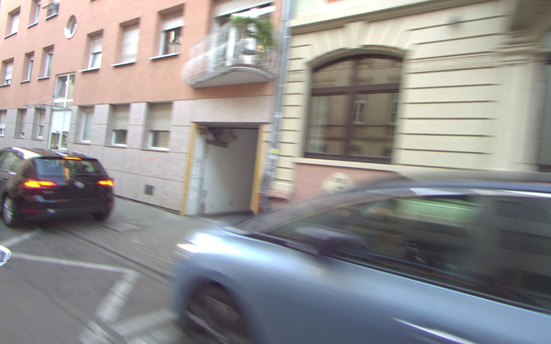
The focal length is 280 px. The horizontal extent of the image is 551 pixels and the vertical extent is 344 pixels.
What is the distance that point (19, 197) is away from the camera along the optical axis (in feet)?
16.1

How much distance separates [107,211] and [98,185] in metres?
0.64

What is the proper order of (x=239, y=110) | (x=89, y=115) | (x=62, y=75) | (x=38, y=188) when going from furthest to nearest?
(x=62, y=75), (x=89, y=115), (x=239, y=110), (x=38, y=188)

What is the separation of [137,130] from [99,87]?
3012 millimetres

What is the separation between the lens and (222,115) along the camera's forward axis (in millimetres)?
7050

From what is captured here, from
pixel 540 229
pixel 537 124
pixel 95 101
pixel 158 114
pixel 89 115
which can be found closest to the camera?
pixel 540 229

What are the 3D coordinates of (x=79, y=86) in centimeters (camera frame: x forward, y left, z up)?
(1104, 769, 349)

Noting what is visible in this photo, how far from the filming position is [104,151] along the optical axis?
9.85 meters

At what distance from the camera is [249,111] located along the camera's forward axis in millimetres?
6605

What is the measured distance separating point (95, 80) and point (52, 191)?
701 centimetres

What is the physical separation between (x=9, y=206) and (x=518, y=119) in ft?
27.9

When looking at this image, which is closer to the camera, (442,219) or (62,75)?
(442,219)

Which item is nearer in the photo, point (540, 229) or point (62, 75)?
point (540, 229)

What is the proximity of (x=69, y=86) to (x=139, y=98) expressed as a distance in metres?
5.37

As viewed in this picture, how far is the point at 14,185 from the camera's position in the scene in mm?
5003

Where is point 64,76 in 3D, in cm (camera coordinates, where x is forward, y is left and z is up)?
(1227, 919, 429)

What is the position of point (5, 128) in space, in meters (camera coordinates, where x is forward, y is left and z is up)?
(15.29, 14.66, 2.67)

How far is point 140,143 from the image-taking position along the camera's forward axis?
879 cm

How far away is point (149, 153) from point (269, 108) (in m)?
4.32

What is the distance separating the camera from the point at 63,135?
11.9m

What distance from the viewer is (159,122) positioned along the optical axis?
28.6 ft

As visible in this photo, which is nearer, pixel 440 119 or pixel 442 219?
pixel 442 219

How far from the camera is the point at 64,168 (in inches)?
225
